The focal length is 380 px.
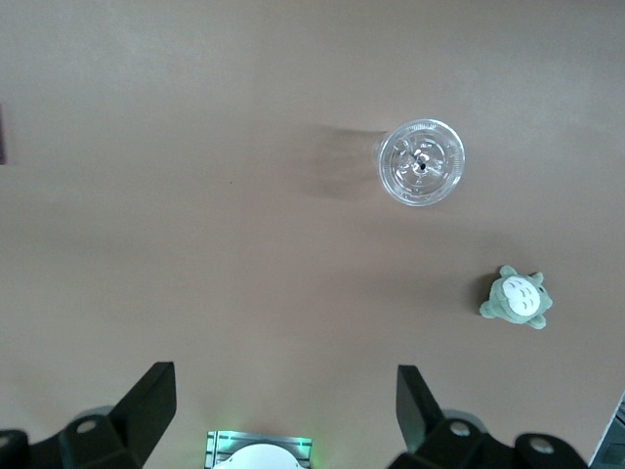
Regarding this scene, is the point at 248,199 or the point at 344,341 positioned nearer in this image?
the point at 248,199

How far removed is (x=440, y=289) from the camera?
0.636 meters

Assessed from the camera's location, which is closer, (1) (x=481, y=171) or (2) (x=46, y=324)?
(1) (x=481, y=171)

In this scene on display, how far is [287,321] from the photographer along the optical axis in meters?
0.640

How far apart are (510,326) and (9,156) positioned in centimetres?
84.2

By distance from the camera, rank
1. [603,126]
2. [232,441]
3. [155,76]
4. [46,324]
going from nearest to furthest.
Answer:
[155,76] → [603,126] → [46,324] → [232,441]

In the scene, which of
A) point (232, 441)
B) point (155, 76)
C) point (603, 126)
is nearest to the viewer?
point (155, 76)

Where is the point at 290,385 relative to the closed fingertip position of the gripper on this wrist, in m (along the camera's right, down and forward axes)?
(-0.033, 0.210, 0.516)

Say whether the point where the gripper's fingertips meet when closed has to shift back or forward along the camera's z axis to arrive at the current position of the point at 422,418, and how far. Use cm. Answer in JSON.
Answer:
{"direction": "back", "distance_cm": 5.0}

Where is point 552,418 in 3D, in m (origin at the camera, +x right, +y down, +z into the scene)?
(0.464, 0.357, 0.732)

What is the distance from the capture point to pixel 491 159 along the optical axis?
575mm

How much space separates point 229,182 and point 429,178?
0.289 m

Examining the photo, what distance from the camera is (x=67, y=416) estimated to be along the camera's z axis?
675 mm

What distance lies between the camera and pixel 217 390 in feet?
2.212

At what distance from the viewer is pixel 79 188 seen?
55.6 centimetres

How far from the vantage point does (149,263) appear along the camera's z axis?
597 mm

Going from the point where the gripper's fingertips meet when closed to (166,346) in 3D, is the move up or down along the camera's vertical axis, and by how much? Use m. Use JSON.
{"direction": "down", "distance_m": 0.129}

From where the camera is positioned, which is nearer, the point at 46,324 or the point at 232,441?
the point at 46,324

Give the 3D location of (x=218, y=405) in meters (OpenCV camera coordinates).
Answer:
(-0.176, 0.307, 0.684)

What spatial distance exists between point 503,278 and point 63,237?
694mm

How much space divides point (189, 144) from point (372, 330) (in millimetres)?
422

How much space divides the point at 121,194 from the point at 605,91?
2.414 ft

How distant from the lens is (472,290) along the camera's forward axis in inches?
25.19

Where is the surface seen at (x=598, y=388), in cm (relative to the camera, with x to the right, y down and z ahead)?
(54.1, 29.1, 71.5)

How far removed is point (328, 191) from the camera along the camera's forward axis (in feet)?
1.893

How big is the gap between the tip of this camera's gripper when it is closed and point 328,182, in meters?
0.434

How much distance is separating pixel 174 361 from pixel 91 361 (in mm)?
141
